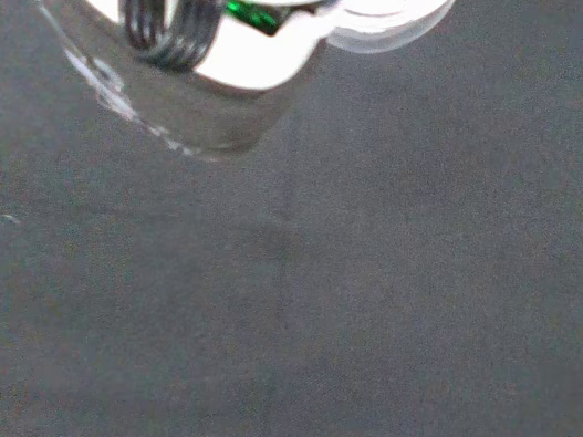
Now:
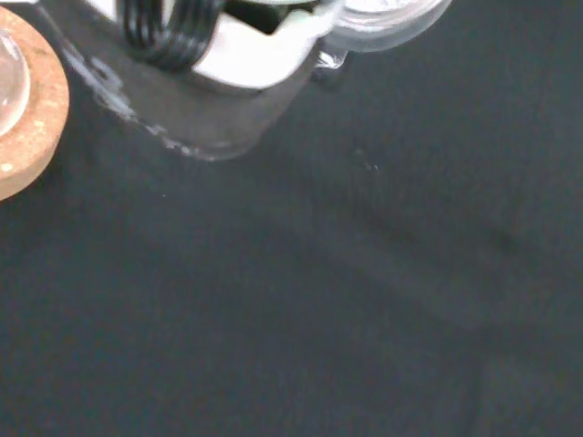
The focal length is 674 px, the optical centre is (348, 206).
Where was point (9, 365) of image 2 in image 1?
out of view
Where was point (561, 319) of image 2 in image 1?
[399, 343]
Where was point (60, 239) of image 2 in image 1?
out of view
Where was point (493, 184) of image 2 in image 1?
[238, 184]
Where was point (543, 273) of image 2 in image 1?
[353, 284]
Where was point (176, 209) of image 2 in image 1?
out of view
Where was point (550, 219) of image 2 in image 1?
[350, 200]
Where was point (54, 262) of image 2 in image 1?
out of view
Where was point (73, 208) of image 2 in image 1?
out of view
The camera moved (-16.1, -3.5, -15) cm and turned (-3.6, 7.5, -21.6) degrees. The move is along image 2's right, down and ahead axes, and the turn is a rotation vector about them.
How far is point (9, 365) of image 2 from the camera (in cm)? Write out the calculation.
Same point in image 1: out of view, so can't triangulate
Estimated depth: about 25.9 cm
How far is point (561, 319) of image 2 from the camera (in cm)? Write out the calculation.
Same point in image 1: (399, 343)
Lens distortion: small
Corrected for the turn = (399, 343) rotated by (3.6, -7.5, 21.6) degrees = (267, 293)
Disparity in x = 267 - 561 = -294 px
Pixels from centre = 267 - 348 = -81 px
Depth = (focal length * move right - pixels from centre * move ahead) / disparity = (674 * (-16.1) - (-81) * (-15)) / (-294) = (-10851.4 - 1215) / (-294) = -12066.4 / (-294) = 41.0 cm
